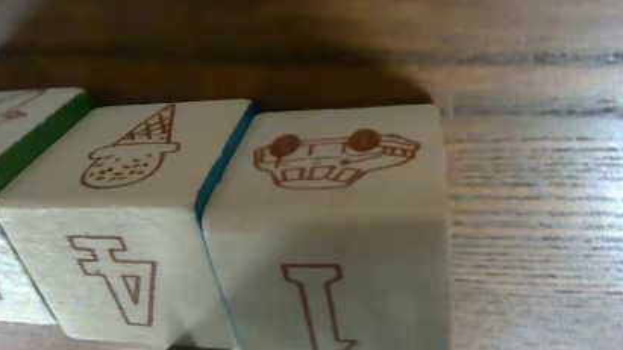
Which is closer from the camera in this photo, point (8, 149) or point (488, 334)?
point (8, 149)

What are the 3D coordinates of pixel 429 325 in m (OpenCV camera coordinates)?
(0.016, 0.020, 0.066)

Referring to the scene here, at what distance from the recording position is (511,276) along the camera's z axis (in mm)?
98

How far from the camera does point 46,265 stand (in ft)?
0.234

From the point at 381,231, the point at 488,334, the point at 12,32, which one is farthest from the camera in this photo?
the point at 488,334

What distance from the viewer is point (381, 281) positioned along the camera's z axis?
63 mm

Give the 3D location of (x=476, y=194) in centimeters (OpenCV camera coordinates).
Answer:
(2.9, 0.3, 8.8)

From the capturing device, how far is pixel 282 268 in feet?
0.210

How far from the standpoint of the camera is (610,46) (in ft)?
0.231

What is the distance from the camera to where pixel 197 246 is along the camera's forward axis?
6.5 cm

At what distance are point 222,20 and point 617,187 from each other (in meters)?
0.071

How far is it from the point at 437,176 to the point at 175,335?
0.151 ft

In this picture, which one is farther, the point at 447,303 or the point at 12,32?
the point at 12,32

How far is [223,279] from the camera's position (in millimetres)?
67

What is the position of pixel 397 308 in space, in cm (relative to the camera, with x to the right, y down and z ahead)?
(1.1, 1.7, 6.5)

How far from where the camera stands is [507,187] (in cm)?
8.6

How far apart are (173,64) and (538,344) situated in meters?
0.095

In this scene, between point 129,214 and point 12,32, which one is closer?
point 129,214

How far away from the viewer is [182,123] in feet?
0.262

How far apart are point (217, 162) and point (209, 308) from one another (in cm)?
2.1

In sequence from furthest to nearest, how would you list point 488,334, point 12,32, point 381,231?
point 488,334
point 12,32
point 381,231

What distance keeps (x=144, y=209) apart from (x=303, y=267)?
0.022 metres

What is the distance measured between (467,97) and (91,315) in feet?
0.224
